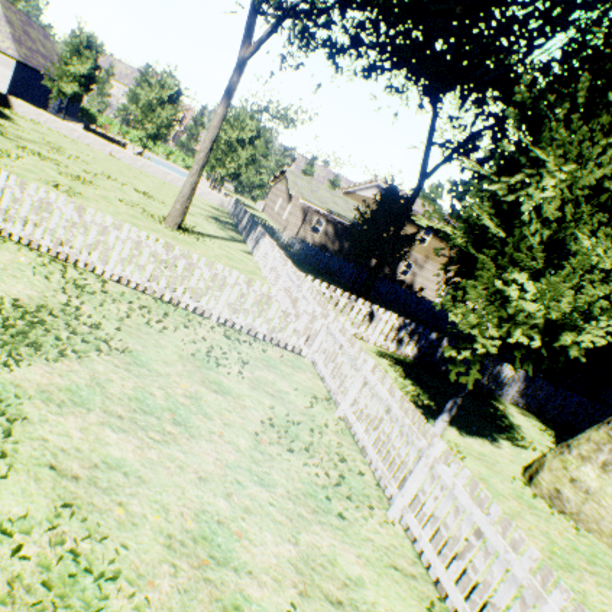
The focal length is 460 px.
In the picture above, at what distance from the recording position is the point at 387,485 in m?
7.00

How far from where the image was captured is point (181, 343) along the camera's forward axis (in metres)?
8.43

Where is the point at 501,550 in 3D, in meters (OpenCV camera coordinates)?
(1.94, 2.47, 5.09)

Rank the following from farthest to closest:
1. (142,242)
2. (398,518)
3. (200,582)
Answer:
(142,242)
(398,518)
(200,582)

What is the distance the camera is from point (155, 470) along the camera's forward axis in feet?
16.4

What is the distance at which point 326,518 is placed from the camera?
585 cm

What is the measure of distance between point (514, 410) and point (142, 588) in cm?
1638

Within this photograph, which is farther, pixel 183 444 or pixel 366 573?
pixel 183 444

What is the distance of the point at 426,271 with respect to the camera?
1839 inches

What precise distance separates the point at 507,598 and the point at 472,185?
9131mm

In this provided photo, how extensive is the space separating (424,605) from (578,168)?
7.49m

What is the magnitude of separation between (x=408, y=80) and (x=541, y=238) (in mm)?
19735

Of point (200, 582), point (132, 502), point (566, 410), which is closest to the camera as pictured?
point (200, 582)

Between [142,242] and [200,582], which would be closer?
[200,582]

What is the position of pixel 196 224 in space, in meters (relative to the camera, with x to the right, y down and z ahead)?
(-5.51, -4.03, 22.17)

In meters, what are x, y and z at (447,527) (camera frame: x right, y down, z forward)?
(1.63, 2.61, 5.83)

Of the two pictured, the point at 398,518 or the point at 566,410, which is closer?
the point at 398,518

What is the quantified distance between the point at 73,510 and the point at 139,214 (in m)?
15.5

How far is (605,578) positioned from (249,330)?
25.5ft

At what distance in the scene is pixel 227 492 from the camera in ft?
17.4

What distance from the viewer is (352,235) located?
22.7 m

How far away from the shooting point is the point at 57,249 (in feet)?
29.6

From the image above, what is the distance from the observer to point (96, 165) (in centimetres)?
2494
